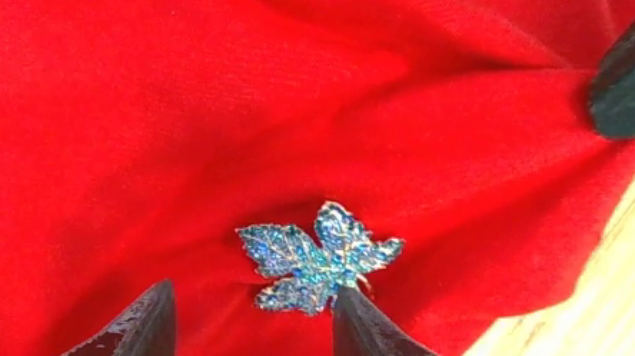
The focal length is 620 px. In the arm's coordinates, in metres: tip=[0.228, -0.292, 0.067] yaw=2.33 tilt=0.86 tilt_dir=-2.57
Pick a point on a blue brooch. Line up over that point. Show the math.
Blue brooch: pixel (326, 268)
Going straight down, the gripper lands at: (233, 280)
Gap right in the picture: about 0.024 m
Gap up in the picture: about 0.005 m
Picture right, in the arm's axes = (cos(yaw), sin(yaw)) = (cos(2.33), sin(2.33)) = (-0.688, 0.725)
Picture up, in the arm's axes = (-sin(yaw), cos(yaw)) = (-0.725, -0.688)
Move = gap right * picture right + gap up * picture up = 0.024 * (-0.688, 0.725) + 0.005 * (-0.725, -0.688) = (-0.020, 0.014) m
Target = tip + move = (0.228, -0.292) + (-0.020, 0.014) = (0.208, -0.278) m
Distance to move = sqrt((-0.020)^2 + 0.014^2) = 0.024 m
Lined up already (within 0.02 m)? 0.024 >= 0.02, so no
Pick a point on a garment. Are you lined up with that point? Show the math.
Garment: pixel (10, 79)
Going straight down, the gripper lands at: (233, 280)
Gap right in the picture: about -0.059 m
Gap up in the picture: about 0.054 m
Picture right, in the arm's axes = (cos(yaw), sin(yaw)) = (cos(2.33), sin(2.33)) = (-0.688, 0.725)
Picture up, in the arm's axes = (-sin(yaw), cos(yaw)) = (-0.725, -0.688)
Move = gap right * picture right + gap up * picture up = -0.059 * (-0.688, 0.725) + 0.054 * (-0.725, -0.688) = (0.001, -0.080) m
Target = tip + move = (0.228, -0.292) + (0.001, -0.080) = (0.229, -0.372) m
Distance to move = sqrt(0.001^2 + (-0.080)^2) = 0.080 m
Lined up (within 0.02 m)? 0.080 >= 0.02, so no
